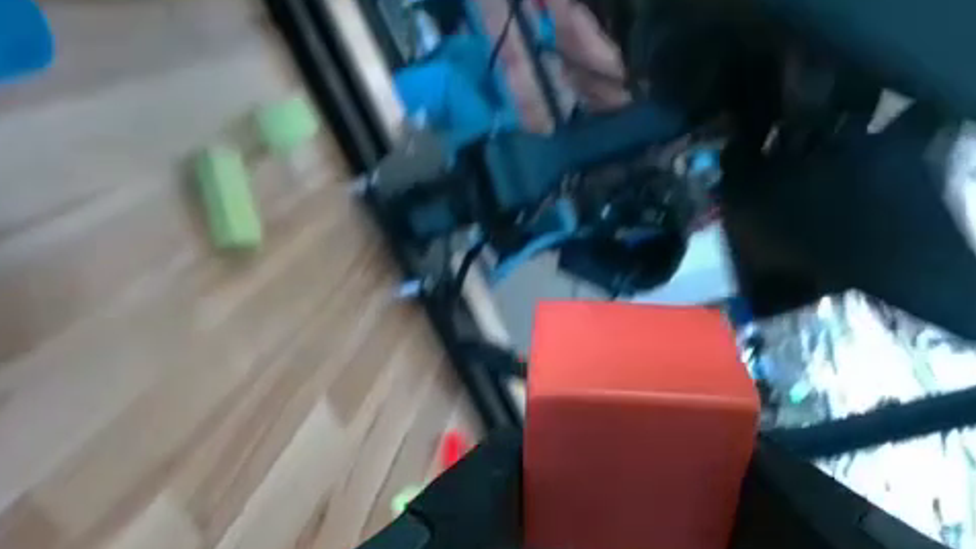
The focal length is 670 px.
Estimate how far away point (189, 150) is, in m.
0.411
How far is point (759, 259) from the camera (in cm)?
14.2
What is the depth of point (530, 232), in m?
0.632
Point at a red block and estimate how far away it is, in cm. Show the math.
Pixel: (644, 402)
Endpoints: (525, 424), (752, 437)
Size in the image = sqrt((752 - 525)^2 + (437 - 424)^2) = 227 px
True size: about 3.0 cm
Distance = focal length * true size / size in the image = 670 * 3.0 / 227 = 8.9 cm
